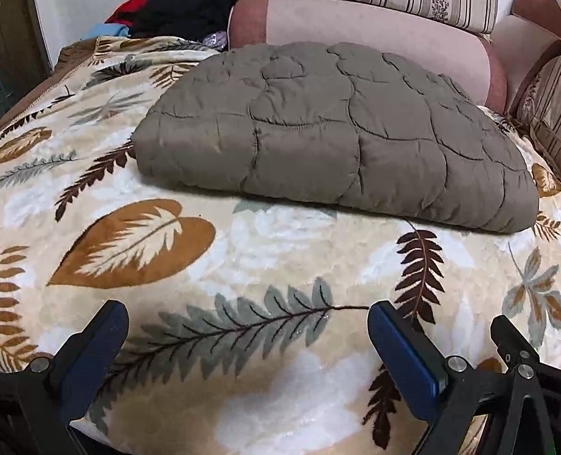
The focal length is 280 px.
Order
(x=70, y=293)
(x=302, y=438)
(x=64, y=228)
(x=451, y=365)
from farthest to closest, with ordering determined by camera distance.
(x=64, y=228) > (x=70, y=293) > (x=302, y=438) > (x=451, y=365)

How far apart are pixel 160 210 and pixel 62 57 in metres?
0.790

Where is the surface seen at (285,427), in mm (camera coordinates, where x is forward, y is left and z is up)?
(170, -8, -145)

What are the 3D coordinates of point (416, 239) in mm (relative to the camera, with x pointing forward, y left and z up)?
(295, -154, -13)

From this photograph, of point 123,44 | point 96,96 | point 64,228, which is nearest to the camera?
point 64,228

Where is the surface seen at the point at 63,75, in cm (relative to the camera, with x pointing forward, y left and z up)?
(53.3, 59.2, 42.8)

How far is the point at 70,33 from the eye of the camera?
0.727m

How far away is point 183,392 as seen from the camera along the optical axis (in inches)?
6.91

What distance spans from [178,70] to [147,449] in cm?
64.6

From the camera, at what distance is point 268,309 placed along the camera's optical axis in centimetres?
22.5

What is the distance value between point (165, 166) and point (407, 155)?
0.238m

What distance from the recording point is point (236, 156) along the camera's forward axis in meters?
0.253

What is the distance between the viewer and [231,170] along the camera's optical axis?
0.860 ft

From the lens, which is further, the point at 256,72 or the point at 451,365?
the point at 256,72

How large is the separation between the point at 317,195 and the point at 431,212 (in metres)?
0.131

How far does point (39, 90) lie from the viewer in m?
0.488

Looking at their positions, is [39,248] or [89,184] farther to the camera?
[89,184]

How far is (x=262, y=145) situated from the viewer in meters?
0.248

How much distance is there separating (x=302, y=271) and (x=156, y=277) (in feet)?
0.424

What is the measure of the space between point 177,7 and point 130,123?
52.5cm

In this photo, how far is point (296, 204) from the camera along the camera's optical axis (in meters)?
0.311

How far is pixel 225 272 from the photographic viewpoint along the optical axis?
0.244 m
